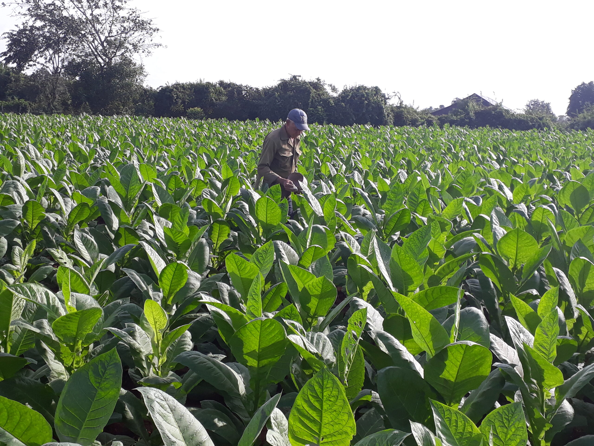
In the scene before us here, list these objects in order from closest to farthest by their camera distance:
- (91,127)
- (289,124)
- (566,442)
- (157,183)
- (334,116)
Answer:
(566,442), (157,183), (289,124), (91,127), (334,116)

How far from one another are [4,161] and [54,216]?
5.59 feet

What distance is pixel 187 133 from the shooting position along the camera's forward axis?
494 inches

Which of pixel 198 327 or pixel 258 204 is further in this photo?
pixel 258 204

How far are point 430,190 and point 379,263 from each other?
2.23 meters

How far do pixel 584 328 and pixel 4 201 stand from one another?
120 inches

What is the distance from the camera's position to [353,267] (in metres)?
1.64

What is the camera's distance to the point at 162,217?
2600mm

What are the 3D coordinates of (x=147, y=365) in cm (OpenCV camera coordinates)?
(-48, 46, 136)

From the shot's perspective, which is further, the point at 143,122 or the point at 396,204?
the point at 143,122

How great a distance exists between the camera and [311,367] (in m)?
1.19

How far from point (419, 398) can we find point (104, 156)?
5.65 meters

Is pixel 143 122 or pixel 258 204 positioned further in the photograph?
pixel 143 122

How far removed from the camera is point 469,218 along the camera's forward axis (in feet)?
8.82

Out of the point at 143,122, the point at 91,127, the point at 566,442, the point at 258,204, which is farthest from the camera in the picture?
the point at 143,122

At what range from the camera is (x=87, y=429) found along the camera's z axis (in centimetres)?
91

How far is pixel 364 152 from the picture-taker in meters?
6.88

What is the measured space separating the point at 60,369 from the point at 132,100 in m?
42.5

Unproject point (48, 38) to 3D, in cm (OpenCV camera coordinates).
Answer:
(-2909, -2162, 4934)

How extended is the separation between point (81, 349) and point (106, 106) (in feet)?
144

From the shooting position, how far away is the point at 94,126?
40.7ft

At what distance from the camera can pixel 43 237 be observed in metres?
2.51

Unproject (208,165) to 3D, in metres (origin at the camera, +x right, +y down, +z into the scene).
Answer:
(-1.11, -0.72, 5.25)
